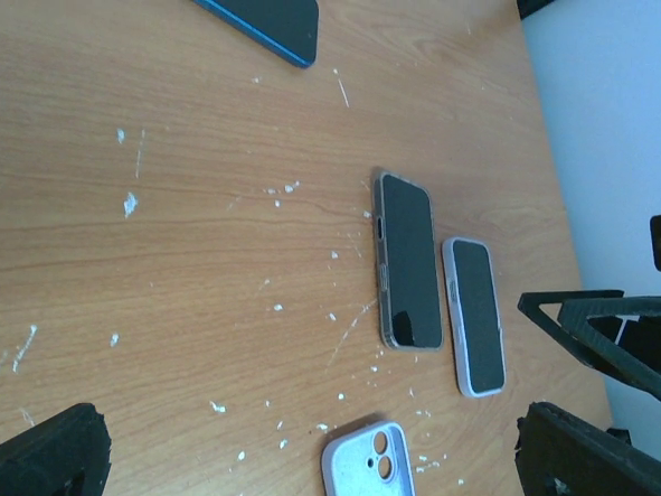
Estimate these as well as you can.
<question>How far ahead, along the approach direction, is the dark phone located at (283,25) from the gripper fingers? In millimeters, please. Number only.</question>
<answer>296</answer>
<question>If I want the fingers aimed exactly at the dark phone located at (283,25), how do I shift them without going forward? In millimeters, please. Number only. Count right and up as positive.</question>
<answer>[-22, 101]</answer>
